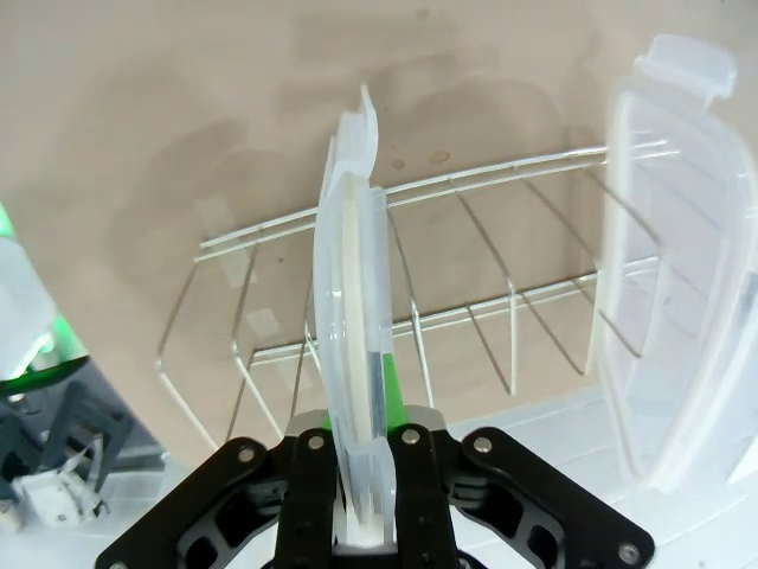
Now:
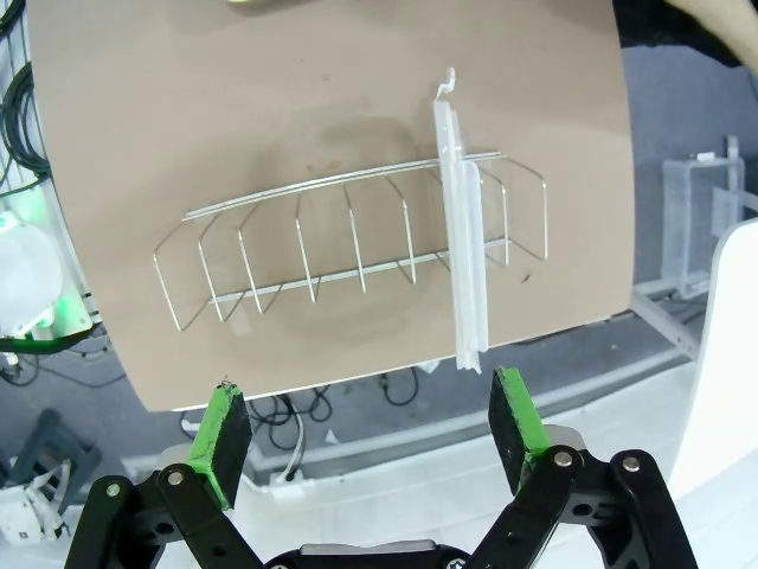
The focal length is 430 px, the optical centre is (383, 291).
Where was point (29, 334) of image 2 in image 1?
[28, 369]
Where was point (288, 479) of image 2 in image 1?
hidden
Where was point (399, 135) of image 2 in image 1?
[541, 111]
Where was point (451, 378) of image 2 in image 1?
hidden
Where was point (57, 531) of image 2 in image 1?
[96, 510]
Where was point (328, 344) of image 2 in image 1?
[421, 395]
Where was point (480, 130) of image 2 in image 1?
[648, 108]
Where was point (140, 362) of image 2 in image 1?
[167, 423]
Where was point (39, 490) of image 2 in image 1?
[73, 472]
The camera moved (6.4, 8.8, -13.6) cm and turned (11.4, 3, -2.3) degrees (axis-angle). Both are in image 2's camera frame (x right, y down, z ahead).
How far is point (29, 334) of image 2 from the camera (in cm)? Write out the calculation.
Same point in image 1: (28, 369)
Lens distortion: too large to triangulate
Depth by eye ≈ 49.9 cm
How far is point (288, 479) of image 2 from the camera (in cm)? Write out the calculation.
Same point in image 1: hidden, so can't triangulate
Depth by eye ≈ 161.4 cm
